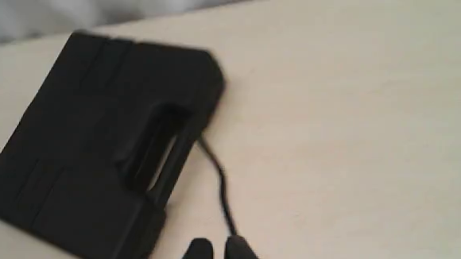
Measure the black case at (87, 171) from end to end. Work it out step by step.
True size ≈ 24.6 cm
Edges: (53, 243), (149, 44)
Apparent size = sqrt((149 - 53)^2 + (243 - 44)^2) = 221 px
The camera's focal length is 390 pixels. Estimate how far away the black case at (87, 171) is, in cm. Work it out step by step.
Depth = focal length * true size / apparent size = 390 * 24.6 / 221 = 43.4 cm
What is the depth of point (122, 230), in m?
0.359
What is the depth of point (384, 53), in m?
0.443
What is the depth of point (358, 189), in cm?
38.1
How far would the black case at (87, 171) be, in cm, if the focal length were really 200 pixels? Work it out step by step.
Depth = focal length * true size / apparent size = 200 * 24.6 / 221 = 22.3 cm
